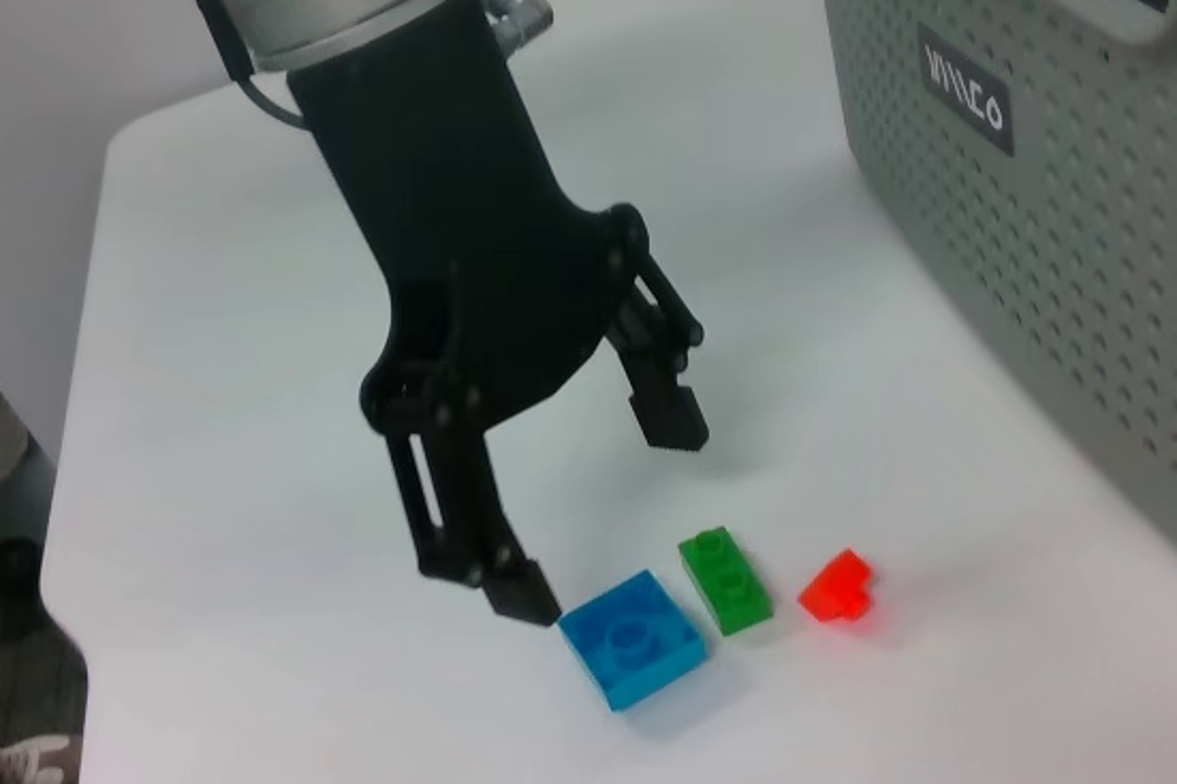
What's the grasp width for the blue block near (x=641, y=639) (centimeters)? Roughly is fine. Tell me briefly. The blue block near (x=641, y=639) measures 3 cm across.
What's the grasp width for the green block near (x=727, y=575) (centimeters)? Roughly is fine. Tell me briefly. The green block near (x=727, y=575) measures 2 cm across.
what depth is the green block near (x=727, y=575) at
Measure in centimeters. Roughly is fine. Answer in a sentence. The green block near (x=727, y=575) appears at a camera distance of 37 cm.
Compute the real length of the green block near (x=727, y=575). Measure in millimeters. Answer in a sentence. The overall length of the green block near (x=727, y=575) works out to 31 mm.
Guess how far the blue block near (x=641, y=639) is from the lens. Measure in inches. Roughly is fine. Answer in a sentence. Looking through the camera, the blue block near (x=641, y=639) is about 14 in away.
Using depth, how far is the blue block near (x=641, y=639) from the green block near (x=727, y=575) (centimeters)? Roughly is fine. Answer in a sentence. A straight line from the blue block near (x=641, y=639) to the green block near (x=727, y=575) would be 3 cm long.
